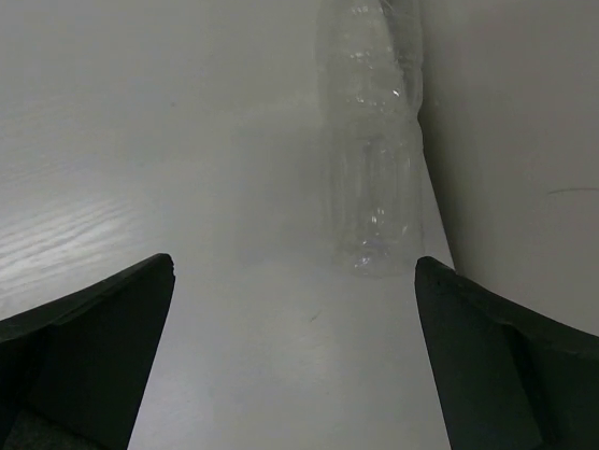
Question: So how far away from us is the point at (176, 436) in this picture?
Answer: 29.6 centimeters

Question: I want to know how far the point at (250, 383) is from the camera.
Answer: 30.1 centimeters

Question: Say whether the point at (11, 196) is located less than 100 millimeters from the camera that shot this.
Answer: No

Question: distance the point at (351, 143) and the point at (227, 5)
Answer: 12.1 centimeters

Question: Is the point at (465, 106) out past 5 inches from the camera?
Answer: Yes

